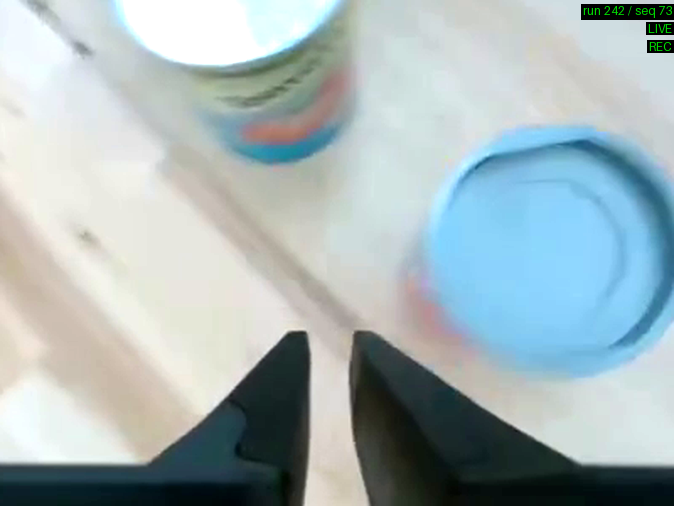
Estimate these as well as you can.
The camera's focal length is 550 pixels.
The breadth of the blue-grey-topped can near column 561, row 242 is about 63 mm.
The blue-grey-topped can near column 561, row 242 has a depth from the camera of 145 mm.
